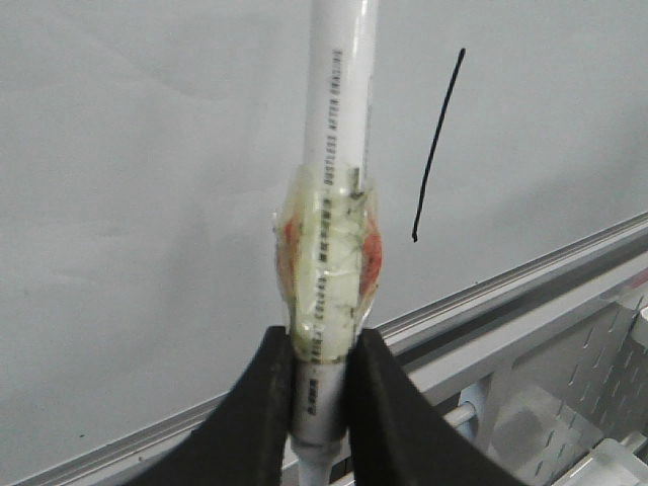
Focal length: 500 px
> what depth is the pen at [329, 254] at
Reply in plain English.
The pen at [329, 254] sits about 11.1 cm away.
> Is pixel [153, 114] or is pixel [467, 389] the farther one from the camera? Reply in plain English.
Pixel [467, 389], I'd say.
> Tell me the distance from the camera to pixel [21, 115]. Reply in plain English.
I'd say 11.0 cm.
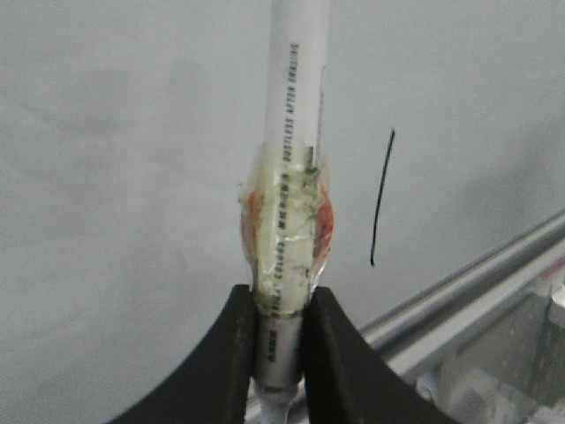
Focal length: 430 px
> what depth is the white marker pen at [291, 168] at
Reply in plain English.
The white marker pen at [291, 168] sits about 11.0 cm away.
> Is pixel [68, 175] or is pixel [251, 154] the farther one from the camera? Reply in plain English.
Pixel [251, 154], I'd say.
> Tell me the distance from the camera to pixel [11, 87]. Reply in plain English.
I'd say 11.6 cm.
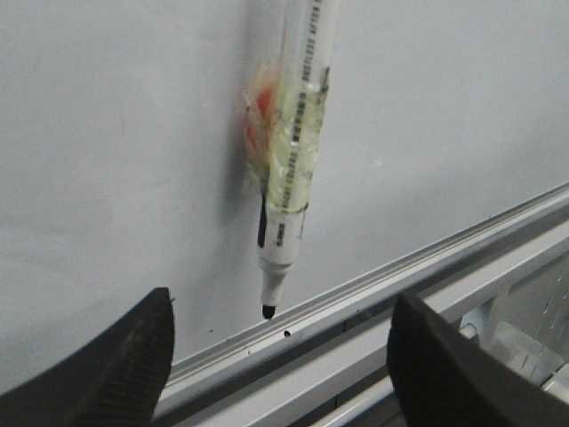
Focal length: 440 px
> what depth is the pen at [292, 152] at
Reply in plain English.
The pen at [292, 152] sits about 13.2 cm away.
> Is pixel [215, 270] or is pixel [16, 95] the farther one from the camera? Reply in plain English.
Pixel [215, 270], I'd say.
> Tell me the distance from the camera to pixel [196, 291]. Reply in plain English.
I'd say 16.0 cm.
